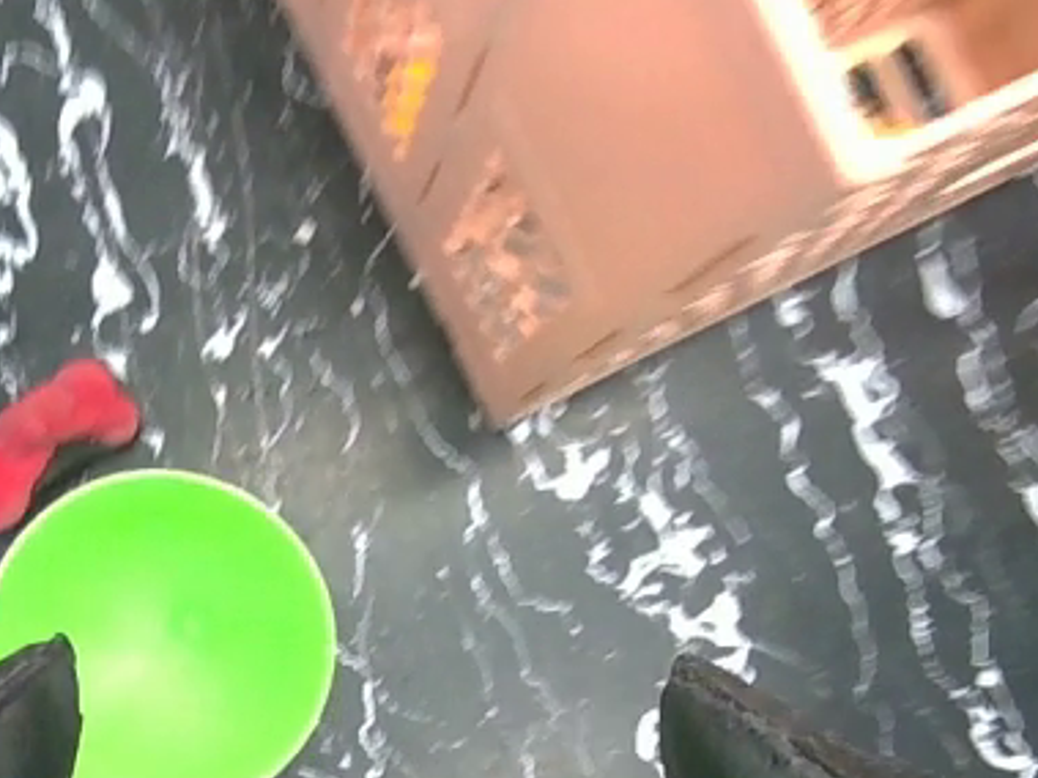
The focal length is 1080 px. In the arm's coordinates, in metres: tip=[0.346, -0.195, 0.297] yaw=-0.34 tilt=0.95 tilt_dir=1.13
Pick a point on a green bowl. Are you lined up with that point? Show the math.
Green bowl: pixel (187, 601)
Going straight down, the gripper lands at: (310, 654)
Gap right in the picture ≈ -0.029 m
Gap up in the picture ≈ 0.013 m
Picture right, in the arm's axes = (cos(yaw), sin(yaw)) = (cos(-0.34), sin(-0.34)) = (0.943, -0.333)
Picture up, in the arm's axes = (-sin(yaw), cos(yaw)) = (0.333, 0.943)
Move = gap right * picture right + gap up * picture up = -0.029 * (0.943, -0.333) + 0.013 * (0.333, 0.943) = (-0.023, 0.022) m
Target = tip + move = (0.346, -0.195) + (-0.023, 0.022) = (0.323, -0.173) m
Length of the move = sqrt((-0.023)^2 + 0.022^2) = 0.032 m
Lined up (within 0.02 m)? 0.032 >= 0.02, so no
